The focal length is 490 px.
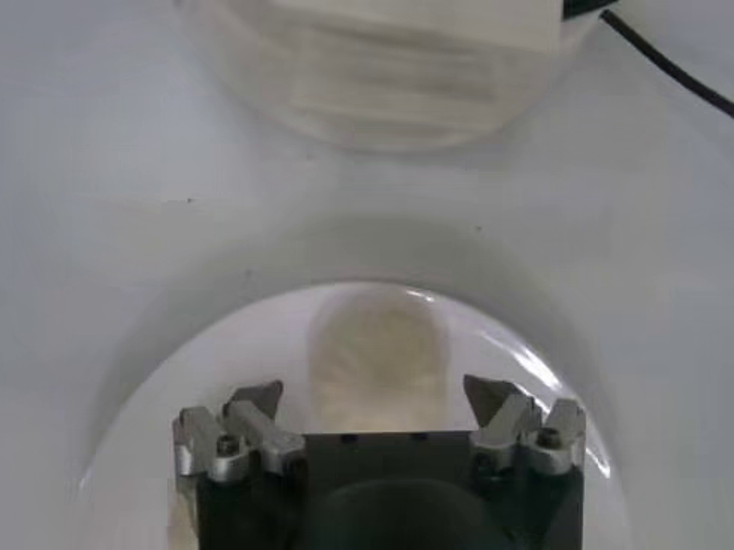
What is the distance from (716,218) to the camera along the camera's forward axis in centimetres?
35.6

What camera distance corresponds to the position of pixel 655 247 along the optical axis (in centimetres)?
34.7

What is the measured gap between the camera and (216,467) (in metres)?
0.144

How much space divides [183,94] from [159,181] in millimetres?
61

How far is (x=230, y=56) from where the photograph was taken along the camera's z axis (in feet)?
1.052

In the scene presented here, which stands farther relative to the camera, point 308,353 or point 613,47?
point 613,47

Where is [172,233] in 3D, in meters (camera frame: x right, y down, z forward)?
(-0.122, -0.026, 0.309)

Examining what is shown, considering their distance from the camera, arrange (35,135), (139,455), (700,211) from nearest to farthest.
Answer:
1. (139,455)
2. (35,135)
3. (700,211)

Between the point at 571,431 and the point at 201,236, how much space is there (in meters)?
0.241

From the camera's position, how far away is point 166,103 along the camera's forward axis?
32.2cm

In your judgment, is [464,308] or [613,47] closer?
[464,308]

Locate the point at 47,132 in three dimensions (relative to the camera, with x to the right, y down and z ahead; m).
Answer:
(-0.204, -0.091, 0.310)

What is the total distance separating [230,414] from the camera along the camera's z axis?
0.582ft

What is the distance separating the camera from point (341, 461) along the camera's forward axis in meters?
0.153

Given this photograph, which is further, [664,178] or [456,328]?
[664,178]

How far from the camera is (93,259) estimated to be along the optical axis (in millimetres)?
301

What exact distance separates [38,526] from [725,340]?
0.453 metres

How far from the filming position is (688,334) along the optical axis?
339mm

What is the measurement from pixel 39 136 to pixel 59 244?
72mm

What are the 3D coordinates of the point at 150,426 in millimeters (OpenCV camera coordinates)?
(-121, 84, 270)

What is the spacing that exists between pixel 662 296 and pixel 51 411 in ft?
1.314

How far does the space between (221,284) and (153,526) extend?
0.469 ft

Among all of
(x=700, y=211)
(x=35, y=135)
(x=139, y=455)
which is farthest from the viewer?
(x=700, y=211)
